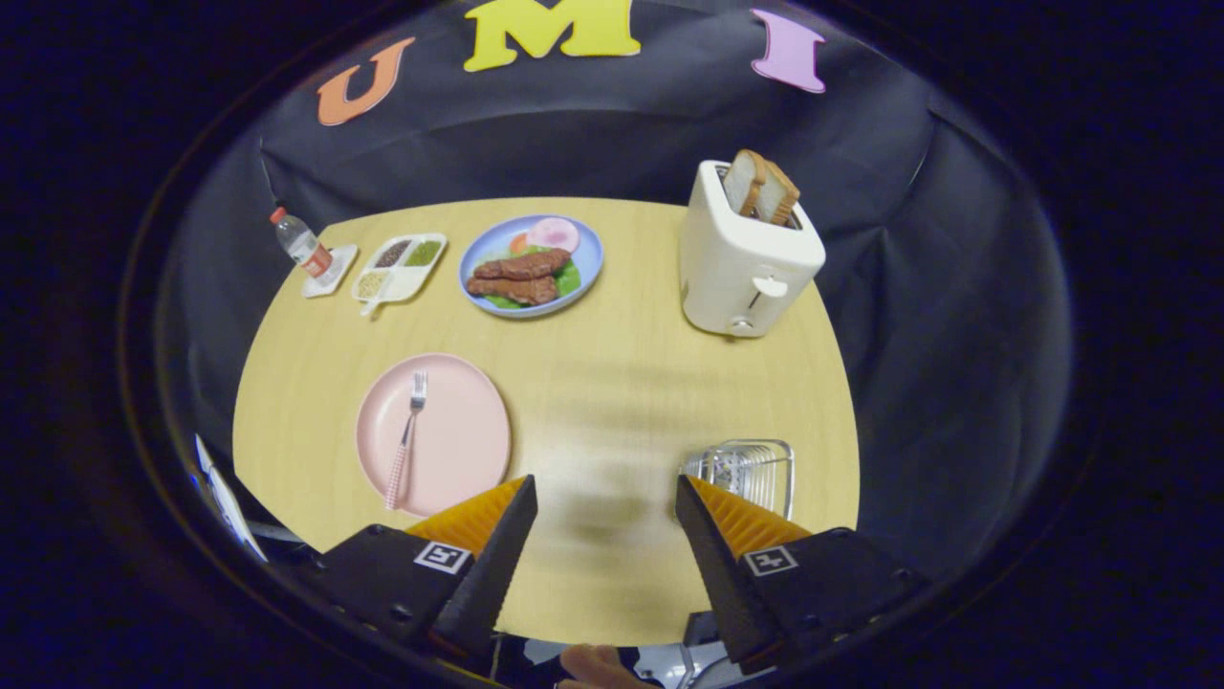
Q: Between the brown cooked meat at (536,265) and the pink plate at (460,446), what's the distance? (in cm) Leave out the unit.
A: 27.1
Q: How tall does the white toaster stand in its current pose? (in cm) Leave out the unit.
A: 18.0
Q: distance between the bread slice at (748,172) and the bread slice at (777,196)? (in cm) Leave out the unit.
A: 4.6
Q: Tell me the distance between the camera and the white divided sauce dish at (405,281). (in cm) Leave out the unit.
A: 38.0
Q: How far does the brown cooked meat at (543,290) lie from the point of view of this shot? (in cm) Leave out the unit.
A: 36.5
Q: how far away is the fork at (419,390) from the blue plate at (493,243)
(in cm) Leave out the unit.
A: 27.8
